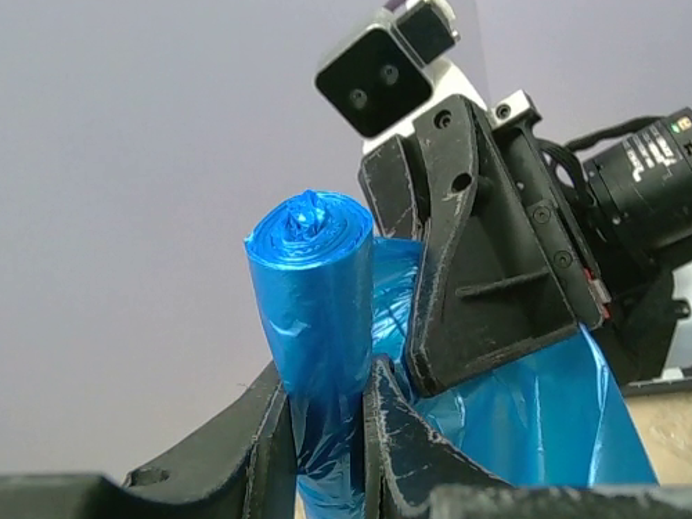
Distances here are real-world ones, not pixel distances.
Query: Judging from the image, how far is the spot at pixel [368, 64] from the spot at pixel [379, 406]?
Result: 16.7 cm
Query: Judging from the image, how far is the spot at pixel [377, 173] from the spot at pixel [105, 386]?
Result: 51.8 cm
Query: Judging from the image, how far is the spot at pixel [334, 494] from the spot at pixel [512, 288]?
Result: 9.1 cm
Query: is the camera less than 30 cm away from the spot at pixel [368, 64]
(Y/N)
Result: Y
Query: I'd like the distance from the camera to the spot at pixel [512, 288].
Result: 18.1 cm
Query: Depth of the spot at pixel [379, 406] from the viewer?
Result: 10.5 cm
